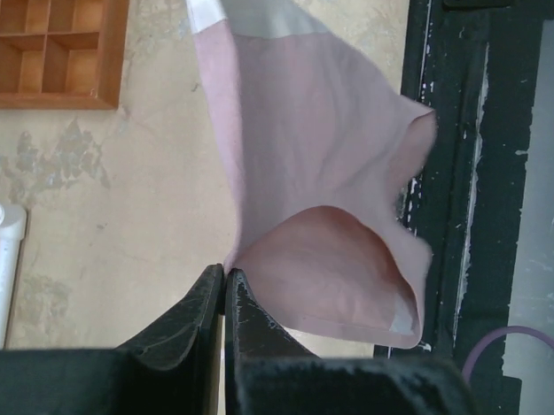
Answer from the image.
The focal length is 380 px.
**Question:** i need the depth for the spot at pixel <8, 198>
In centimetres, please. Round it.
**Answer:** 53 centimeters

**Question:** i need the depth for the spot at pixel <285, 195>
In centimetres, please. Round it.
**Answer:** 17 centimeters

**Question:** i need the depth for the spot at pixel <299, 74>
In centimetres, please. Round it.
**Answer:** 18 centimeters

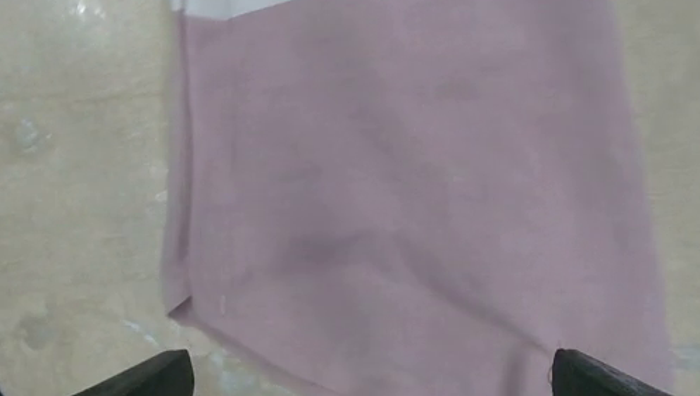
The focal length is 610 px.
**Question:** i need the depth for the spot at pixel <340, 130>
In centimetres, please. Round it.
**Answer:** 22 centimeters

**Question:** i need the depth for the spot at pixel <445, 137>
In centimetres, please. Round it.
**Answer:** 22 centimeters

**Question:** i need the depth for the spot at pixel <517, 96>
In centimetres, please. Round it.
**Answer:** 22 centimeters

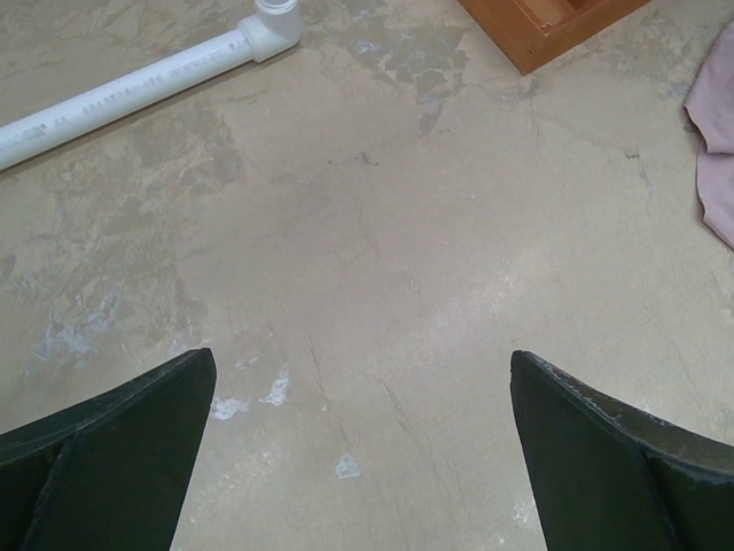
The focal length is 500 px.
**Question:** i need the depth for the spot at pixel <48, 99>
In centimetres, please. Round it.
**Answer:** 40 centimeters

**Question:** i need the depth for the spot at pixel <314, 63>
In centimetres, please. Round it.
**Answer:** 43 centimeters

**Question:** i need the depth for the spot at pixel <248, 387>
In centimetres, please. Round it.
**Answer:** 35 centimeters

